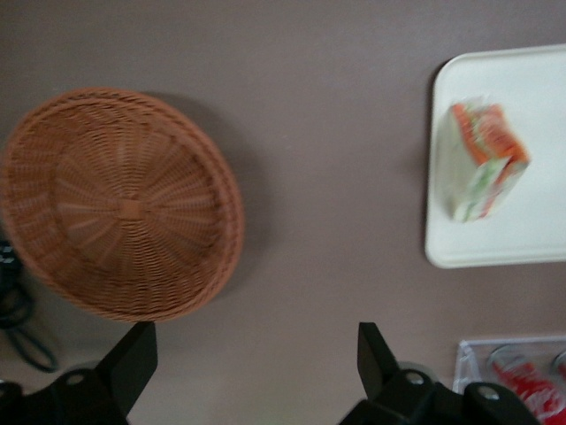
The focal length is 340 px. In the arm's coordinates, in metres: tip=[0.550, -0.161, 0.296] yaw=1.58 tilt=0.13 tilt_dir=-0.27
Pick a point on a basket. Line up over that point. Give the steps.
Basket: pixel (122, 210)
Spot straight below the gripper: (283, 190)
Gap right in the picture ≈ -0.212 m
Gap up in the picture ≈ -0.024 m
Picture right, in the arm's axes = (cos(yaw), sin(yaw)) = (cos(1.58), sin(1.58)) = (-0.009, 1.000)
Picture up, in the arm's axes = (-sin(yaw), cos(yaw)) = (-1.000, -0.009)
Move = gap right * picture right + gap up * picture up = -0.212 * (-0.009, 1.000) + (-0.024) * (-1.000, -0.009) = (0.026, -0.212) m
Target = tip + move = (0.550, -0.161) + (0.026, -0.212) = (0.576, -0.373) m
Distance to move = sqrt(0.026^2 + (-0.212)^2) = 0.214 m
Already lined up (within 0.02 m)? 0.214 >= 0.02, so no
